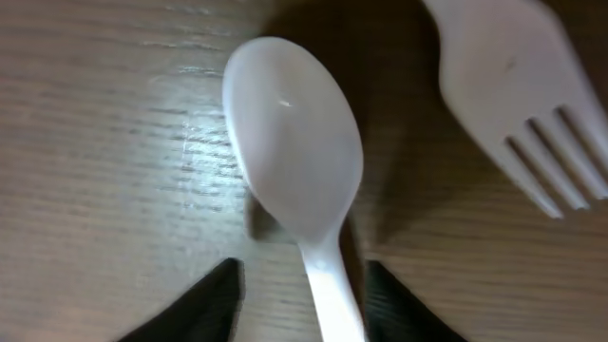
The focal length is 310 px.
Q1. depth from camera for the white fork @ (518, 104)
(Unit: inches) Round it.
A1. 3in.

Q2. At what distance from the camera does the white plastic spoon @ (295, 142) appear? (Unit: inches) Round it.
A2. 3in.

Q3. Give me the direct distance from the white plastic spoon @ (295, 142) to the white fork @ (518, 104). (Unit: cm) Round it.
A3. 6cm.

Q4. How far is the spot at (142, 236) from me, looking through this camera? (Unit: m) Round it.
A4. 0.11m.

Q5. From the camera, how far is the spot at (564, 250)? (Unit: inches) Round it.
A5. 4in.

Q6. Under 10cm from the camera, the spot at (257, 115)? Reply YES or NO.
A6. YES.

